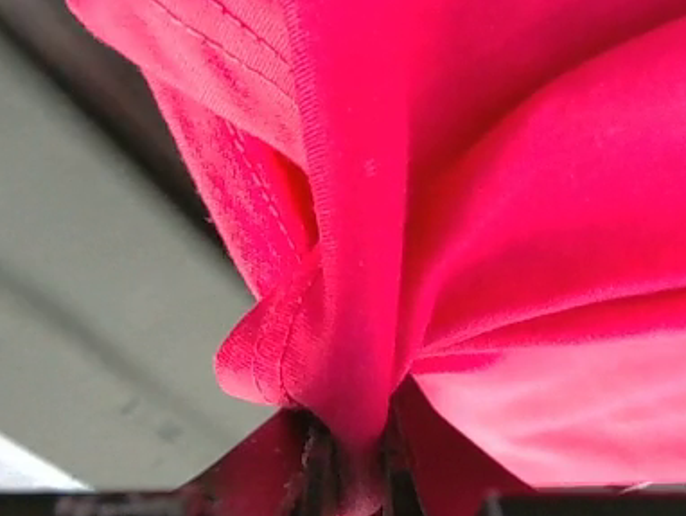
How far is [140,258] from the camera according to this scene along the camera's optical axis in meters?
0.17

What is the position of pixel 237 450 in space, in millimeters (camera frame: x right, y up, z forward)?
(-14, -25, 93)

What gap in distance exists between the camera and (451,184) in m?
0.12

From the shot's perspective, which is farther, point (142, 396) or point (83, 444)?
point (83, 444)

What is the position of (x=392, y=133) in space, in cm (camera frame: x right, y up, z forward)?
(0.7, 1.8, 10.0)

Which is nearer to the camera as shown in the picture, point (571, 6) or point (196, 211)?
point (571, 6)

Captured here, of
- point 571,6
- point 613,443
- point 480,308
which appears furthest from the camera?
point 613,443

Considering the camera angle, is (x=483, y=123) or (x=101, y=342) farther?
(x=101, y=342)

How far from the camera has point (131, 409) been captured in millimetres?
213

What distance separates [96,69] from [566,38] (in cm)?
8.5

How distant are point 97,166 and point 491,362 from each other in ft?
0.30

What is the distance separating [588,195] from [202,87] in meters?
0.07

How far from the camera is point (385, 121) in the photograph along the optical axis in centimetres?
9.9

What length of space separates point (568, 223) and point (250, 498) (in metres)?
0.07

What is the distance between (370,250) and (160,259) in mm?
82

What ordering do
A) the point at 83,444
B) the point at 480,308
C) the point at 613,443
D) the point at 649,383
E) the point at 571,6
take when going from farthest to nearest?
the point at 83,444 > the point at 613,443 > the point at 649,383 > the point at 480,308 > the point at 571,6

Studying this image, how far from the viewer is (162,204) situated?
0.16 m

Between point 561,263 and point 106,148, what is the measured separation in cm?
9.3

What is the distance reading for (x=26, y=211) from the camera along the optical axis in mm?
160

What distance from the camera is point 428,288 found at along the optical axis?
120mm

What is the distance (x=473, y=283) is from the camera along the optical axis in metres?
0.12

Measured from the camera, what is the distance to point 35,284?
17.7cm

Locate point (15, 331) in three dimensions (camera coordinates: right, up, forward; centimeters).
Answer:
(-8.8, -2.0, 19.0)
